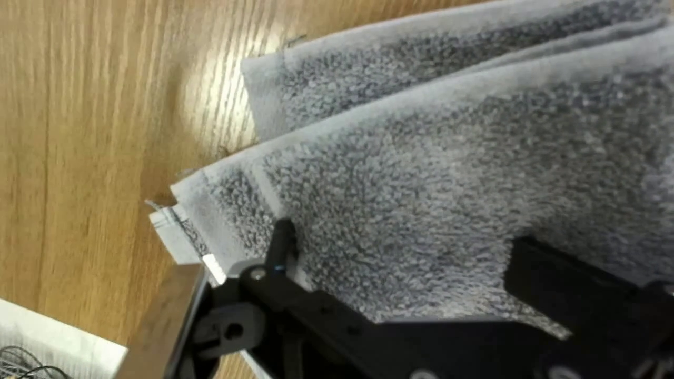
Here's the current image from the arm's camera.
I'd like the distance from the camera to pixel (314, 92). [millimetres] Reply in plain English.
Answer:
Estimated at 140 millimeters.
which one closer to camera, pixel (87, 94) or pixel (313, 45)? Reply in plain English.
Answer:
Pixel (313, 45) is nearer the lens.
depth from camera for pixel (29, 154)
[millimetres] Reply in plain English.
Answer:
Depth: 175 millimeters.
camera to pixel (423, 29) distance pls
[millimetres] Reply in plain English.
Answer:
125 millimeters or so.
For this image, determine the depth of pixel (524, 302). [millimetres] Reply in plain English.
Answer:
Around 138 millimeters.
